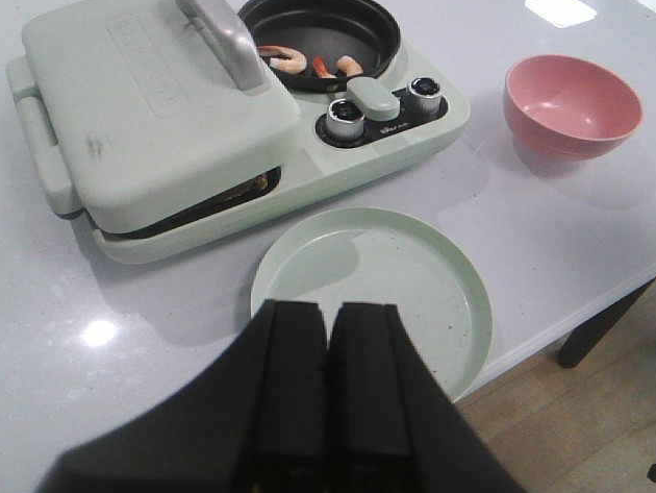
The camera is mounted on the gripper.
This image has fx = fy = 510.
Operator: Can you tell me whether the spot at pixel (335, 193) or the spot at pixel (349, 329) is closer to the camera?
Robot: spot at pixel (349, 329)
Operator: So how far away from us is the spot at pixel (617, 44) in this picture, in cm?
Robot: 67.1
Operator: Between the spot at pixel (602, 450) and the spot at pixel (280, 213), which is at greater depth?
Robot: spot at pixel (602, 450)
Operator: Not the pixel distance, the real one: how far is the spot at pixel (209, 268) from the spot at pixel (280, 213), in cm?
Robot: 7.4
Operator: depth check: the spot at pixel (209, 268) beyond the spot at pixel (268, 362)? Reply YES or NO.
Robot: YES.
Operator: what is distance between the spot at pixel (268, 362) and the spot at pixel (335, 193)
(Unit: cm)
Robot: 36.1
